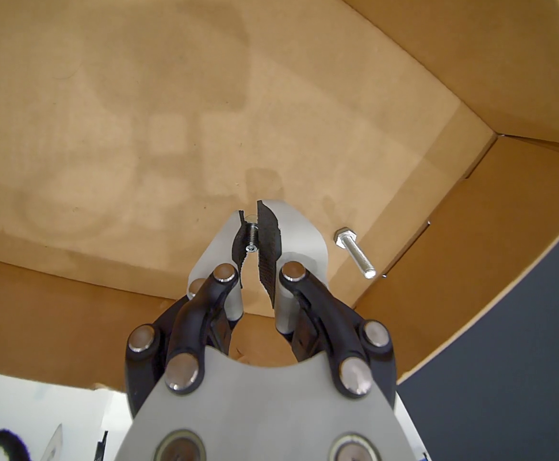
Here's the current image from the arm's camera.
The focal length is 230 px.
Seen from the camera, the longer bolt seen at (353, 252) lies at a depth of 15 centimetres.
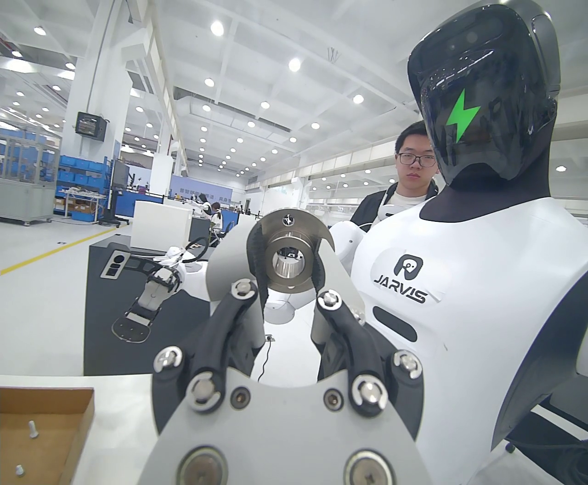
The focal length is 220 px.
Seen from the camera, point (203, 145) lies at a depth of 739 centimetres.
